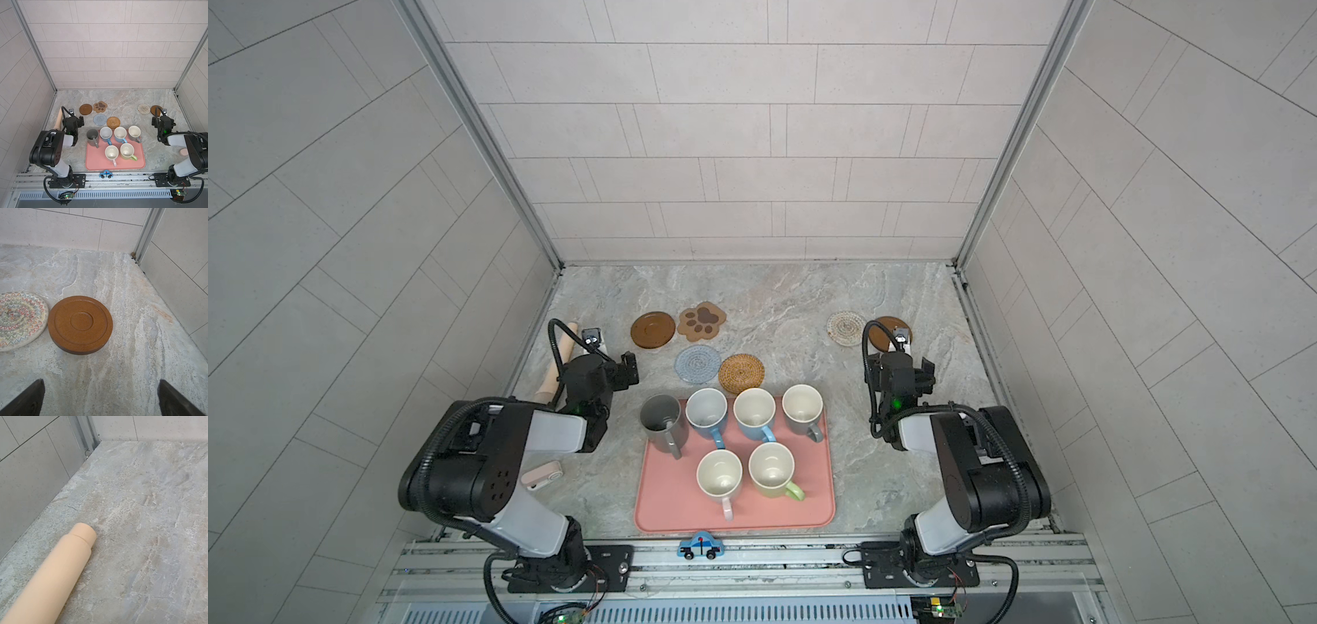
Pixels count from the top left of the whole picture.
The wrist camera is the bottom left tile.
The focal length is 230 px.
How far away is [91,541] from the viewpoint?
249 millimetres

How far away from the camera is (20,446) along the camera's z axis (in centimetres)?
40.1

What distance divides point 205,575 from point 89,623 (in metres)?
0.109

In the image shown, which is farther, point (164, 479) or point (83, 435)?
point (83, 435)

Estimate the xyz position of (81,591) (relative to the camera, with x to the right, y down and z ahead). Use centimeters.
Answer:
(-2.0, 6.3, 22.5)

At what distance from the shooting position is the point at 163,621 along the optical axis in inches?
6.84

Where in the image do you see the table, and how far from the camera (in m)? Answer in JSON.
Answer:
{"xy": [162, 584], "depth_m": 0.199}

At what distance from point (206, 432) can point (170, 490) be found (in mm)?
172

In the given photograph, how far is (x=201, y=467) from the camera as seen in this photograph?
31.0 centimetres

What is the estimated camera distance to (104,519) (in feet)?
0.961

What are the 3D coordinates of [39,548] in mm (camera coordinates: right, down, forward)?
(-68, 32, 291)

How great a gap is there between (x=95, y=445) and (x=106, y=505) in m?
0.222

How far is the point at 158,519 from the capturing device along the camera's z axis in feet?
0.857

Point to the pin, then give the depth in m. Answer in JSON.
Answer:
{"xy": [23, 612], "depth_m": 0.190}

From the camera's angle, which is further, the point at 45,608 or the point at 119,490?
the point at 119,490

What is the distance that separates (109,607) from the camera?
0.202 meters

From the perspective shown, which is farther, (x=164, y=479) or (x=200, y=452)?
(x=200, y=452)

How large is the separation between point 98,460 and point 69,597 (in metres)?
0.240

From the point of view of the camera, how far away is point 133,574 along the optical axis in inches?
8.60
